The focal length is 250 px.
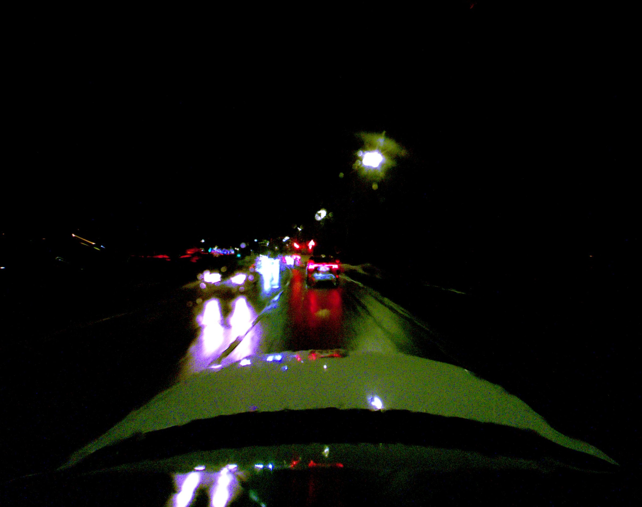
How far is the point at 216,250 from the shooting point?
4039 centimetres

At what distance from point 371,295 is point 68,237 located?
49.4 feet

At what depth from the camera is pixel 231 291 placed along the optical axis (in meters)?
11.3

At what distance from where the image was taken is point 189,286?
1192cm

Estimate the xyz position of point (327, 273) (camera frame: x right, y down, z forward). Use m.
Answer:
(0.34, 0.97, 12.50)

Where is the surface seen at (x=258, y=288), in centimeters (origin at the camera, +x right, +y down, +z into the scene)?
(-300, 165, 1226)

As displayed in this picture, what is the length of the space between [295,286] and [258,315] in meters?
5.96

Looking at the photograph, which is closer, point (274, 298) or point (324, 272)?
point (274, 298)

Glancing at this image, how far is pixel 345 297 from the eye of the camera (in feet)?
29.6

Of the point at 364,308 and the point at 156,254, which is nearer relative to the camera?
the point at 364,308

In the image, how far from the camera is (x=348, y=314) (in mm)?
6556

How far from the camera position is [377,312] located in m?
6.71

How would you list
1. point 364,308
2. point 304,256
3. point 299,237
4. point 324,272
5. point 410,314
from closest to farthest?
1. point 410,314
2. point 364,308
3. point 324,272
4. point 304,256
5. point 299,237

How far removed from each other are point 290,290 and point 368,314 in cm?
530

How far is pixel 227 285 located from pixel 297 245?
69.9 feet

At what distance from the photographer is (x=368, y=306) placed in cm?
734

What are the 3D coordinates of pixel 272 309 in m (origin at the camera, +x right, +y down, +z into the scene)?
(-1.41, 1.60, 7.40)

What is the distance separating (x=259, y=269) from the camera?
1309 cm

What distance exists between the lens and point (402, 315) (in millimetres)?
6437

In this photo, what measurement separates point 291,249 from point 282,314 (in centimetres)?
3336

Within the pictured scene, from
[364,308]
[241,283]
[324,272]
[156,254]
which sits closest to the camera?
[364,308]

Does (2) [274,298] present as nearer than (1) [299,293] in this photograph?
Yes

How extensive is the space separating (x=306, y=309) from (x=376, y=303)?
2.26 m
